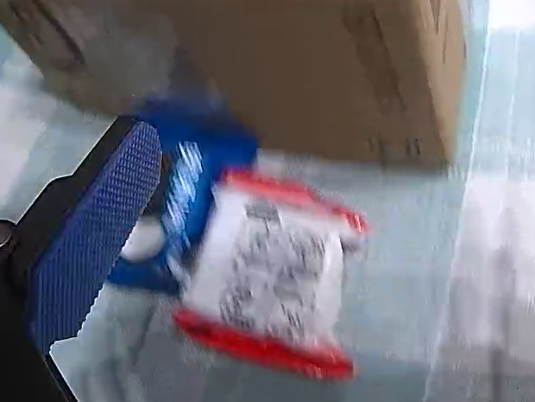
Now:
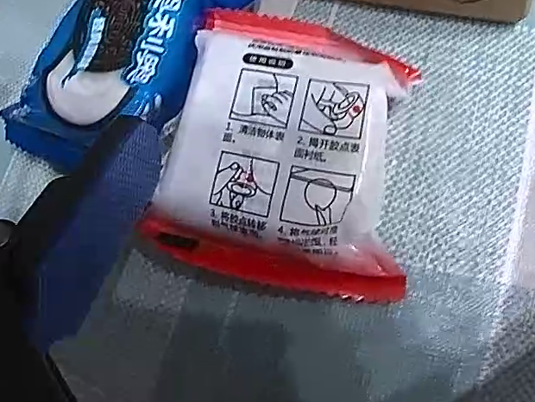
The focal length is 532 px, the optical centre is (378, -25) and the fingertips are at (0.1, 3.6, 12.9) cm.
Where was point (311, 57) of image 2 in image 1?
[291, 211]
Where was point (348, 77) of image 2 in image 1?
[314, 227]
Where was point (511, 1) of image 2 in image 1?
[436, 158]
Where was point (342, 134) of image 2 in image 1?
[308, 266]
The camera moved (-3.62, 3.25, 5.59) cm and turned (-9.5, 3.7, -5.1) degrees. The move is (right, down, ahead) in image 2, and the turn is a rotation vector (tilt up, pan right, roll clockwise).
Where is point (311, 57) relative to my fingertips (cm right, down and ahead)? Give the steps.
Match in image 1: (291, 211)
Lens distortion: too large to triangulate
Estimated depth ≈ 14.5 cm
Right of the camera = (x - centre x) × depth / focal length = (311 - 378) × 14.5 / 532 = -1.8 cm
Down from the camera = (y - centre y) × depth / focal length = (57 - (-25)) × 14.5 / 532 = 2.2 cm
From the fingertips = (right, down, depth) - fingertips = (-1.8, 2.2, 14.5) - (0.1, 3.6, 12.9) = (-1.9, -1.4, 1.6) cm
Between the fingers? no
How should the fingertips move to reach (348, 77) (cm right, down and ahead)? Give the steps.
Match in image 1: (314, 227)
Lens distortion: too large to triangulate
Estimated depth ≈ 13.9 cm
Right of the camera = (x - centre x) × depth / focal length = (348 - 378) × 13.9 / 532 = -0.8 cm
Down from the camera = (y - centre y) × depth / focal length = (77 - (-25)) × 13.9 / 532 = 2.7 cm
From the fingertips = (right, down, depth) - fingertips = (-0.8, 2.7, 13.9) - (0.1, 3.6, 12.9) = (-0.9, -0.9, 1.0) cm
Between the fingers? maybe
